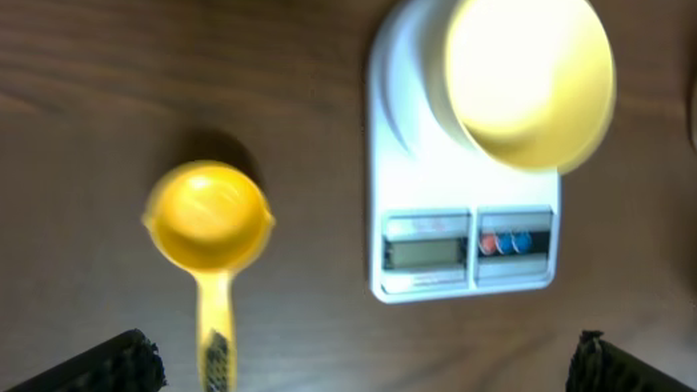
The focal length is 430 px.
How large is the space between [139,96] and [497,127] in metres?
0.232

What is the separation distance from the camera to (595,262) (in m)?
0.366

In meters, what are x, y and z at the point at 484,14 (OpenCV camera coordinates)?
(0.083, -0.111, 0.263)

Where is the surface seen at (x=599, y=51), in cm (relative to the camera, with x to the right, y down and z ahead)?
(15.9, -9.2, 26.8)

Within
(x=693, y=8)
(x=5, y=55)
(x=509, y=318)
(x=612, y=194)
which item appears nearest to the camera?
(x=5, y=55)

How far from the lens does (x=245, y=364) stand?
0.288 metres

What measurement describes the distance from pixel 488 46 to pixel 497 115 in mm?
46

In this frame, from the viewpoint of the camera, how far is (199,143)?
281 millimetres

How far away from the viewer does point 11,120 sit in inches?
10.03

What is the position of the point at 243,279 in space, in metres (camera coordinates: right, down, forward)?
(-0.069, 0.055, 0.288)

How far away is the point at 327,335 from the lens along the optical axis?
30.3cm

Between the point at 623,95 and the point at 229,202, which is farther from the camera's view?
the point at 623,95

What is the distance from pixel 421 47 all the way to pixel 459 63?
26mm

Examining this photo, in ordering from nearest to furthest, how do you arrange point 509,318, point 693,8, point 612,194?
point 509,318 → point 612,194 → point 693,8

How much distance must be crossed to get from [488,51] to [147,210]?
0.791 feet

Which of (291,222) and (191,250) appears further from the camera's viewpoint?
(291,222)

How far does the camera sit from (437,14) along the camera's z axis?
28.3 cm

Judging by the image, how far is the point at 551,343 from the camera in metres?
0.354

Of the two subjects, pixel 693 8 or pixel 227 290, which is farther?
pixel 693 8

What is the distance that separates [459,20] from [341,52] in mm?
96

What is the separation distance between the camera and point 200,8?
28.2 centimetres

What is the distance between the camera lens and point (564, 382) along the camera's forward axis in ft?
1.174

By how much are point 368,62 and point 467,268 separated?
16.6cm
